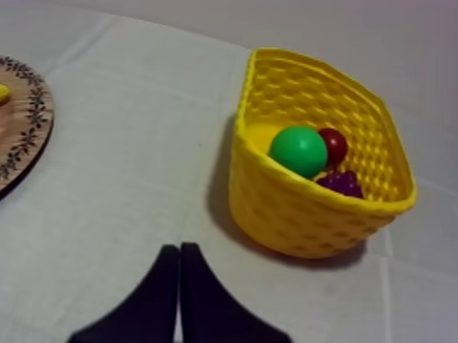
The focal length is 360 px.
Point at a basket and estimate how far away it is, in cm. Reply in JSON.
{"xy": [309, 221], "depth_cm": 27.0}
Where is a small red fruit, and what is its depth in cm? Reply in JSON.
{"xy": [334, 140], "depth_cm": 39.8}
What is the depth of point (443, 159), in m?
0.528
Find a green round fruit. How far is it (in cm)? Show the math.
Pixel: (298, 150)
Endpoints: (276, 136), (326, 162)
Size in the image = √((326 - 276)² + (162 - 136)²) = 56 px
Real size ≈ 6.2 cm
Depth = focal length · real size / size in the image = 360 · 6.2 / 56 = 39.9 cm
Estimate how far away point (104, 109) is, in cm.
40.8
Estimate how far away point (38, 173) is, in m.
0.324
